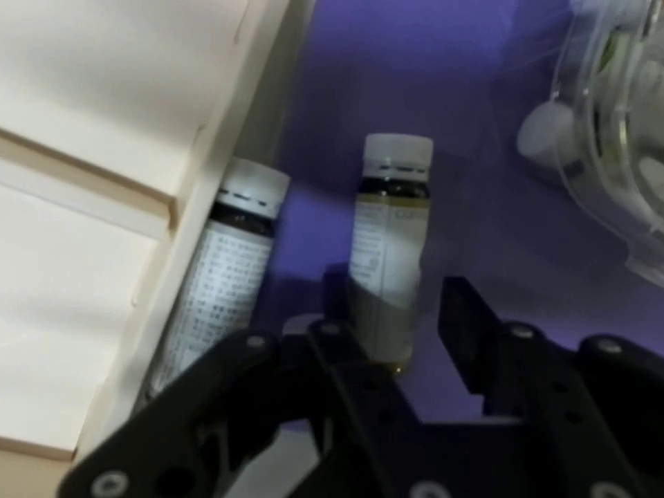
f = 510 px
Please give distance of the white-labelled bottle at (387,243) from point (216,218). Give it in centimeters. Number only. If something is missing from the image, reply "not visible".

5.2

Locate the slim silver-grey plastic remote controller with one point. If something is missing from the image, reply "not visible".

not visible

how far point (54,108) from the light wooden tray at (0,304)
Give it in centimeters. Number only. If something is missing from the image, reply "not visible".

5.9

